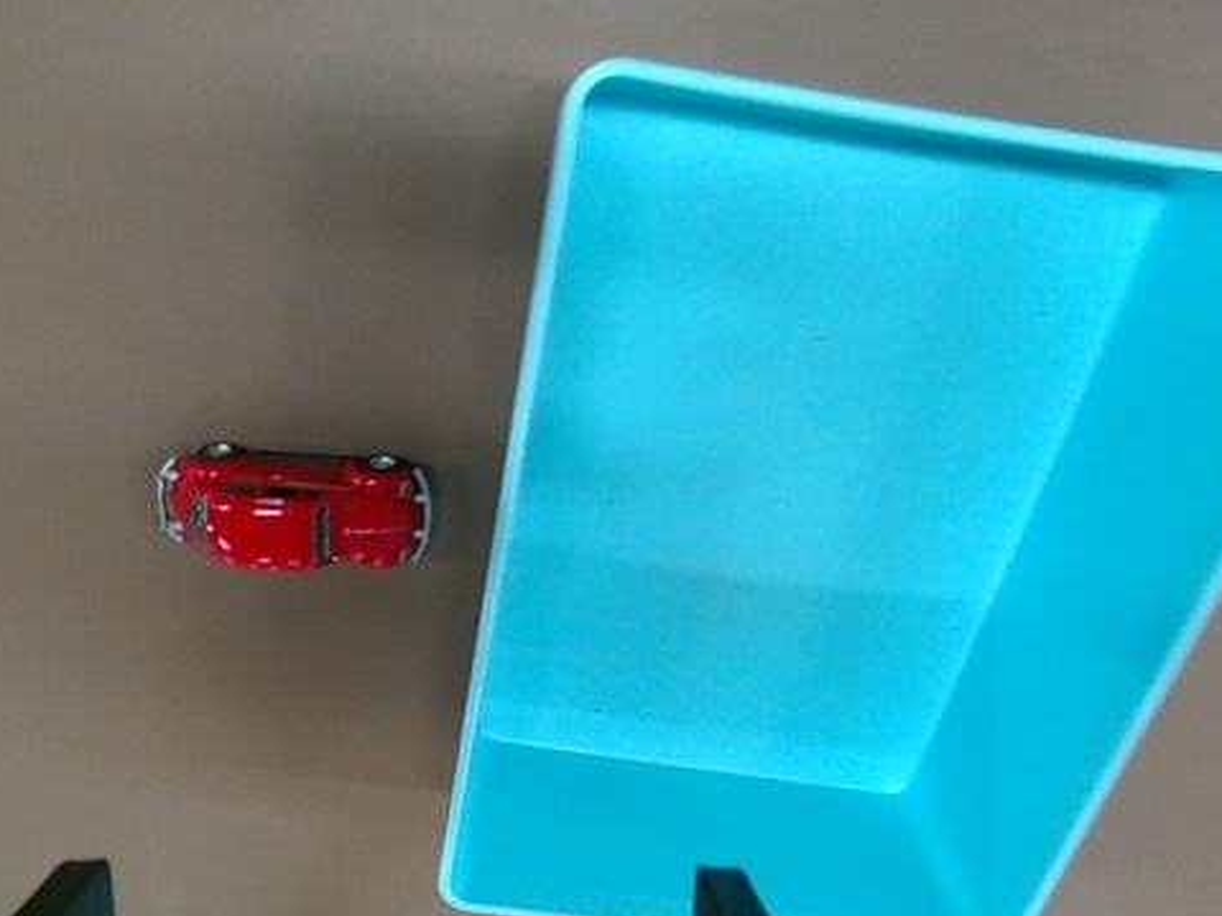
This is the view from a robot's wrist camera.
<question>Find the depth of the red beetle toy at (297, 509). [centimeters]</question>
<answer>It's roughly 39.8 centimeters from the lens.</answer>
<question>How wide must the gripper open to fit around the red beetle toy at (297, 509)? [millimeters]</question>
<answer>49 millimeters or so.</answer>
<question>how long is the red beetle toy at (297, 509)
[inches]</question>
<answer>About 4.6 inches, I think.</answer>
